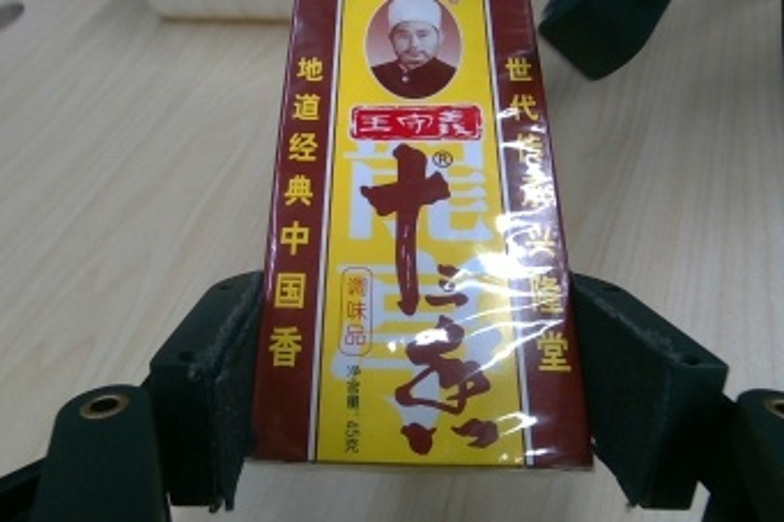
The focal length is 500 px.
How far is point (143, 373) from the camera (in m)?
0.188
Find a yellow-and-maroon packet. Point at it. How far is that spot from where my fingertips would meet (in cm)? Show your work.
Where the fingertips would meet: at (410, 309), depth: about 11.4 cm
Yellow-and-maroon packet: at (419, 371), depth: about 7.7 cm
Ahead = object depth - fingertip depth = 7.7 - 11.4 = -3.7 cm
Right of the fingertips: about -0.2 cm
Down from the fingertips: about 0.7 cm
Total distance = sqrt(ahead^2 + right^2 + down^2) = sqrt((-3.7)^2 + (-0.2)^2 + 0.7^2) = 3.8 cm
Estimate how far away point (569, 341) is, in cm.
7.8
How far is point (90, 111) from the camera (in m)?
0.291
